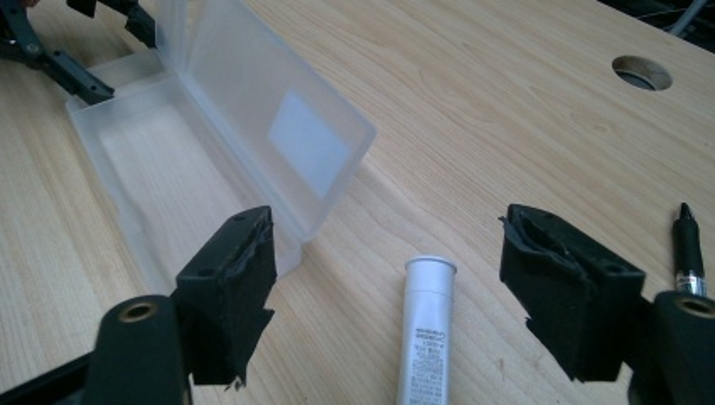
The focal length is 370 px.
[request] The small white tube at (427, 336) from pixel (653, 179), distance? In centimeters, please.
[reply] About 20.9 cm apart.
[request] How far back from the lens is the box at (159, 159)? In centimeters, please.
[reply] 24.1 cm from the camera.
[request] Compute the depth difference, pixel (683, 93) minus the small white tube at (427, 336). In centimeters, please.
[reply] Around 14.4 cm, I think.
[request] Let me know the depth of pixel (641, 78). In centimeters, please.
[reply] Looks like 32.6 cm.
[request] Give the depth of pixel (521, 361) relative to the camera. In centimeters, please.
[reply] Its depth is about 18.0 cm.
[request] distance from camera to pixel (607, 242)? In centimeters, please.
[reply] Looks like 22.1 cm.
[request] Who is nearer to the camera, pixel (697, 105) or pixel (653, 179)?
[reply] Pixel (653, 179) is the nearer one.
